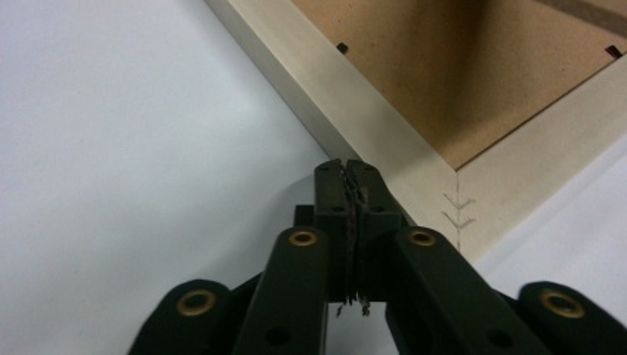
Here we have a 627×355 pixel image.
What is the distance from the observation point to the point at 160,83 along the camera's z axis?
0.16m

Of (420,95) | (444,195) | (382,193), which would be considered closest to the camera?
(382,193)

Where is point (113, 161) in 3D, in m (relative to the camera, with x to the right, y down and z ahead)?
(-0.090, -0.007, 0.144)

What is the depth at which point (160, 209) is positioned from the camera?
0.448 ft

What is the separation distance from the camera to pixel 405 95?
17.2 cm

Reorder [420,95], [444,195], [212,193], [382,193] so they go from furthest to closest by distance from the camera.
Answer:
[420,95] > [212,193] > [444,195] > [382,193]

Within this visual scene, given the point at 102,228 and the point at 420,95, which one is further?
the point at 420,95

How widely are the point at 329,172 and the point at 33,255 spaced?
4.78 inches

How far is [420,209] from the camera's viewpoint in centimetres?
10.9

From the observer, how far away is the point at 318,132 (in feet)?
0.47

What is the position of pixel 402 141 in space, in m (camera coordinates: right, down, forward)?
(0.035, -0.014, 0.126)

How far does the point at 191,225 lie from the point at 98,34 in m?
0.12

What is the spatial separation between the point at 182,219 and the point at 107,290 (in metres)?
0.04

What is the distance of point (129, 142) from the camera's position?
148mm

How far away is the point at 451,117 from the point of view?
0.555ft

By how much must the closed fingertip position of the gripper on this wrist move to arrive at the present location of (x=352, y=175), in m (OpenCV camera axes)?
(0.002, -0.008, -0.014)

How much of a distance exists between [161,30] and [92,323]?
0.486ft

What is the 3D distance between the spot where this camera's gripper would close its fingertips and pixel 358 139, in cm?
2.3

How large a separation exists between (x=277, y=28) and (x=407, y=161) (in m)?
0.09

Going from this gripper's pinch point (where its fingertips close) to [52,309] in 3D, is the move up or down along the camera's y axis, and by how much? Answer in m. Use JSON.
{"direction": "down", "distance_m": 0.042}

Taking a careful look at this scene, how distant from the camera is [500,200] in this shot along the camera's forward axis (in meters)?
0.12

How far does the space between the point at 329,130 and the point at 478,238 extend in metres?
0.07

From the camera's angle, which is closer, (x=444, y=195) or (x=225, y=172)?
(x=444, y=195)

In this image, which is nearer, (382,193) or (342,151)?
(382,193)

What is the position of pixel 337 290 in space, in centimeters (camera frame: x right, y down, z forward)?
(0.6, 2.8, 8.0)

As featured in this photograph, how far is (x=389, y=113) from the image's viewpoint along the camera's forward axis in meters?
0.14

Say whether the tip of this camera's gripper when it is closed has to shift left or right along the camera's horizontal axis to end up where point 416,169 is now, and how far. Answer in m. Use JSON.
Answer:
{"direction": "right", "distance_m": 0.029}
